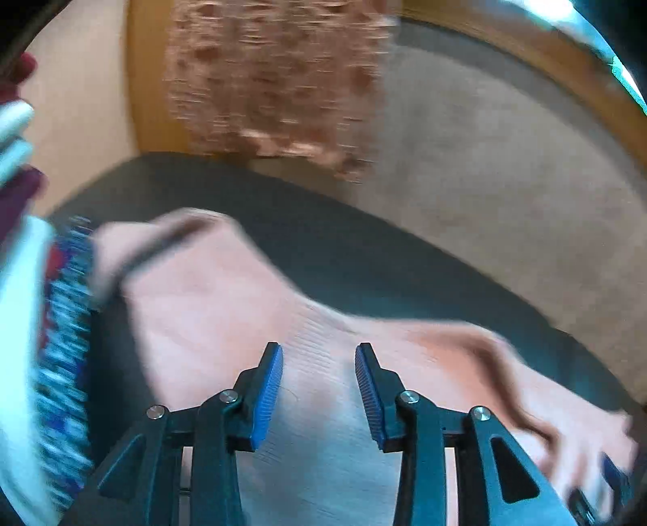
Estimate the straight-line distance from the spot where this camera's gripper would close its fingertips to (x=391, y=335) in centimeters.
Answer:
6.0

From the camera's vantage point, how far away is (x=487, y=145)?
31.5 centimetres

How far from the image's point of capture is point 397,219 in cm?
50.0

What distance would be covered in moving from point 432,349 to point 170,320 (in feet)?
0.618

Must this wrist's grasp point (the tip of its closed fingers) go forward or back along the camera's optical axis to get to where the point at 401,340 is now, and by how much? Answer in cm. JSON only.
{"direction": "forward", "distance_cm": 2.9}

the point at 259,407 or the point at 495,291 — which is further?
the point at 495,291

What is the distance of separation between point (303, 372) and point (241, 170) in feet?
1.214

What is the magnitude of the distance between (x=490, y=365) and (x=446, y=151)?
39.1cm

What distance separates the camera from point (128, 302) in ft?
0.542

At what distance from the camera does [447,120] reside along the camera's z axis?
331mm

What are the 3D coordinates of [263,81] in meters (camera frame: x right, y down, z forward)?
(-0.079, -0.302, 0.283)

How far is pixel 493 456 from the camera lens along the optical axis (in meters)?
0.043

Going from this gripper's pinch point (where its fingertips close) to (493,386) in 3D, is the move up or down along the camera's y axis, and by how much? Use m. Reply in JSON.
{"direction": "down", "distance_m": 0.044}

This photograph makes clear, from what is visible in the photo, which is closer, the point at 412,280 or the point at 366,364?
the point at 366,364

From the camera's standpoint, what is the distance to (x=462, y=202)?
0.391 metres

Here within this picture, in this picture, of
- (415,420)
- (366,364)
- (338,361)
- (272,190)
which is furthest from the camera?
(272,190)

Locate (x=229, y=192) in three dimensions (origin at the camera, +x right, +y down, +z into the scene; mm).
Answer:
(-124, -127, 331)

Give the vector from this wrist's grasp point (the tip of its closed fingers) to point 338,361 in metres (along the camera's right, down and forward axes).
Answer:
(0.015, 0.015, 0.017)

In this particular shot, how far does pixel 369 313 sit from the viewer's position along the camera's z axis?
0.206m

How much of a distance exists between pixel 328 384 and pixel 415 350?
6.6 cm

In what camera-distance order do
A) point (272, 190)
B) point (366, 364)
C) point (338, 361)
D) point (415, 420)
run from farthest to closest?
1. point (272, 190)
2. point (338, 361)
3. point (366, 364)
4. point (415, 420)

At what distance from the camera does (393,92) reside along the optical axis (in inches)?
13.39

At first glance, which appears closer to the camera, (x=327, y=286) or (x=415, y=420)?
(x=415, y=420)

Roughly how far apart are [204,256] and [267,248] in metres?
0.072

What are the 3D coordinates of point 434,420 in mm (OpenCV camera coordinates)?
(36, 42, 60)

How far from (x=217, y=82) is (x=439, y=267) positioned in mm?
436

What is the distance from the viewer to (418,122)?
1.183ft
